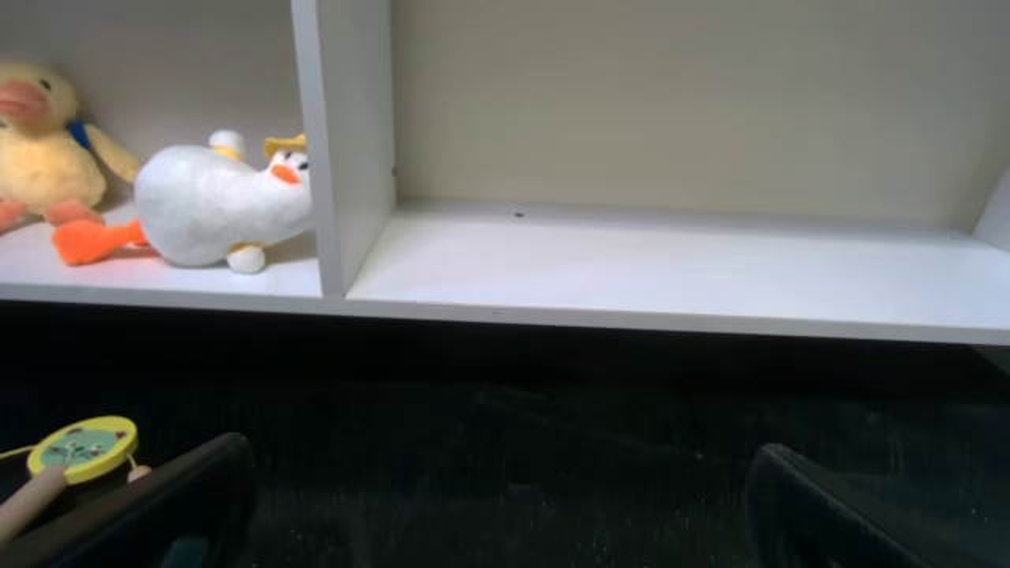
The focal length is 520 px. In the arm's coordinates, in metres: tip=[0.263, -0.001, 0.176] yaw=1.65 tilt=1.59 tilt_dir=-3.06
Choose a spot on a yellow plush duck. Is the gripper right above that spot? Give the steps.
Yellow plush duck: at (54, 183)
Spot straight below the gripper: below the picture
Gap right in the picture ≈ -0.320 m
Gap up in the picture ≈ 0.273 m
Picture right, in the arm's axes = (cos(yaw), sin(yaw)) = (cos(1.65), sin(1.65)) = (-0.079, 0.997)
Picture up, in the arm's axes = (-sin(yaw), cos(yaw)) = (-0.997, -0.079)
Move = gap right × picture right + gap up × picture up = -0.320 × (-0.079, 0.997) + 0.273 × (-0.997, -0.079) = (-0.247, -0.341) m
New position = tip + move = (0.263, -0.001) + (-0.247, -0.341) = (0.016, -0.342) m
Length of the move = √((-0.247)² + (-0.341)²) = 0.421 m
Lined up (within 0.02 m)? 0.421 ≥ 0.02, so no
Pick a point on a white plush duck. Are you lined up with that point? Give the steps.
White plush duck: at (218, 210)
Spot straight below the gripper: below the picture
Gap right in the picture ≈ -0.171 m
Gap up in the picture ≈ 0.211 m
Picture right, in the arm's axes = (cos(yaw), sin(yaw)) = (cos(1.65), sin(1.65)) = (-0.079, 0.997)
Picture up, in the arm's axes = (-sin(yaw), cos(yaw)) = (-0.997, -0.079)
Move = gap right × picture right + gap up × picture up = -0.171 × (-0.079, 0.997) + 0.211 × (-0.997, -0.079) = (-0.197, -0.187) m
New position = tip + move = (0.263, -0.001) + (-0.197, -0.187) = (0.066, -0.188) m
Length of the move = √((-0.197)² + (-0.187)²) = 0.272 m
Lined up (within 0.02 m)? 0.272 ≥ 0.02, so no
